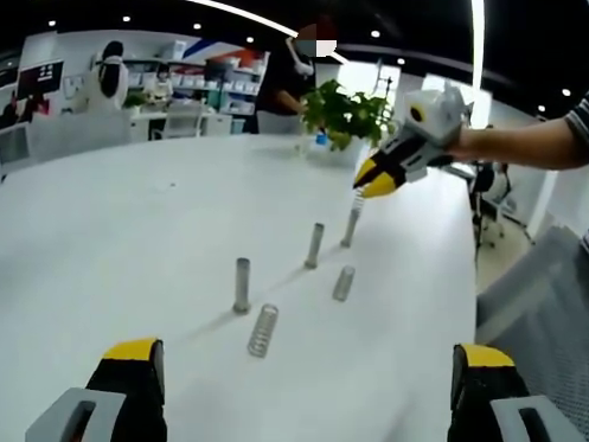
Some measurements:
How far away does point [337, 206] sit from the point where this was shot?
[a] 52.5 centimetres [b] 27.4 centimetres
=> a
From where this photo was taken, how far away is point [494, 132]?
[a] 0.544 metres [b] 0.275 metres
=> b
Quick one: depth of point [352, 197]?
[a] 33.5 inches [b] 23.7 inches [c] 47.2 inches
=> b
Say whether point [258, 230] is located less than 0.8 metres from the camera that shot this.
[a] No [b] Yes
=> b
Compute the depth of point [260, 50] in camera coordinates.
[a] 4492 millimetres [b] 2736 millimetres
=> a
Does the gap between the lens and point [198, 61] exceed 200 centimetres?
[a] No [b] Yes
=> b
